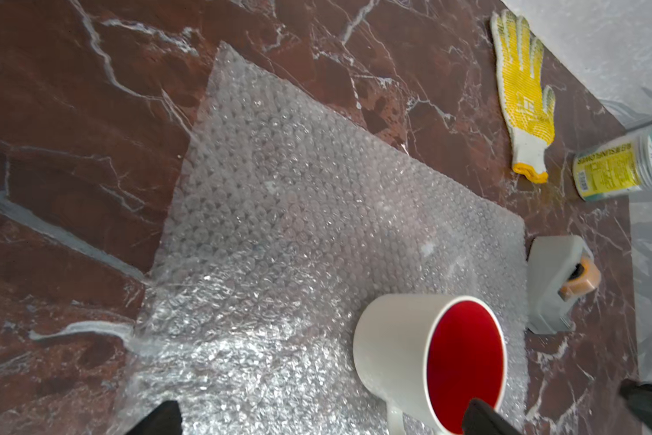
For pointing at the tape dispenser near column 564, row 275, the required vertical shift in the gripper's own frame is down.
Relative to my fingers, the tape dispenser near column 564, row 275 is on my right.
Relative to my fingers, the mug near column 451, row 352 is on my right.
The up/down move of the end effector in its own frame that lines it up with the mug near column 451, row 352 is 96 millimetres down.
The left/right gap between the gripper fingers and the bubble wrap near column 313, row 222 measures 6 millimetres to the left.
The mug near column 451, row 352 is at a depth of 245 millimetres.
